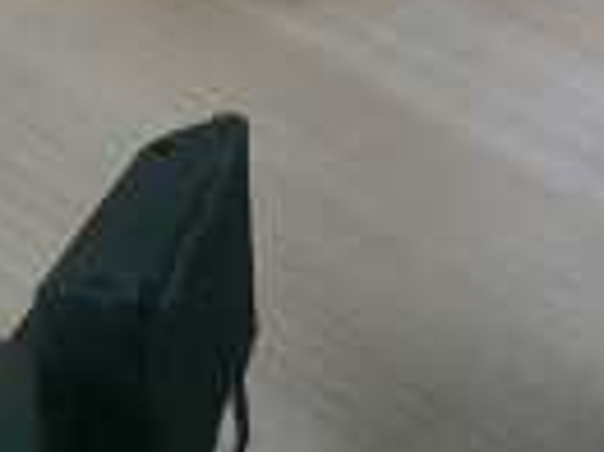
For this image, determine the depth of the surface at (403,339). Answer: 0.131 meters or so.
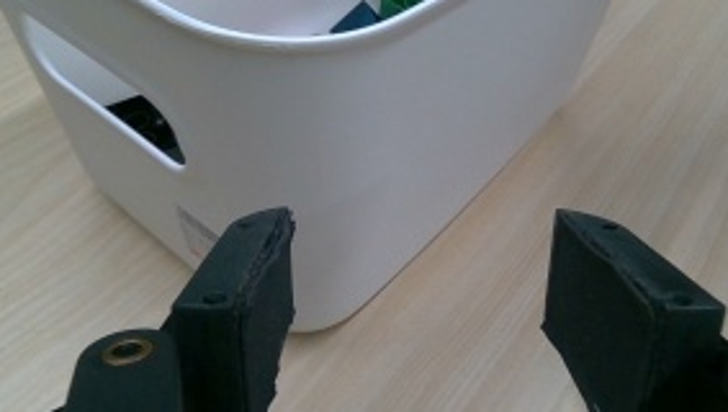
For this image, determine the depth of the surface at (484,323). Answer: 0.244 meters or so.
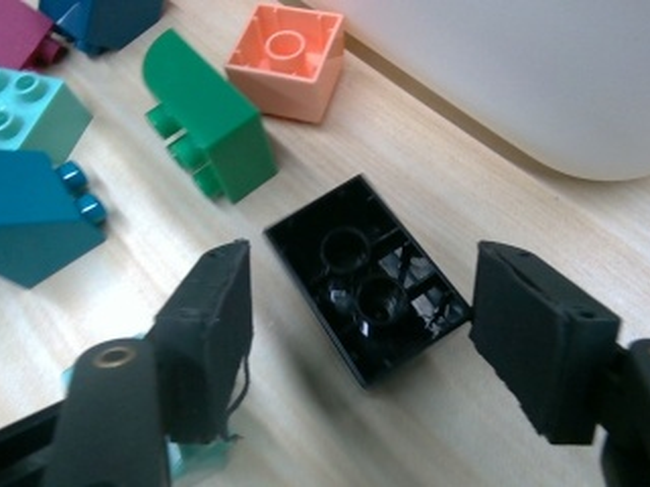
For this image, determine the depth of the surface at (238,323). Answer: 0.084 meters or so.
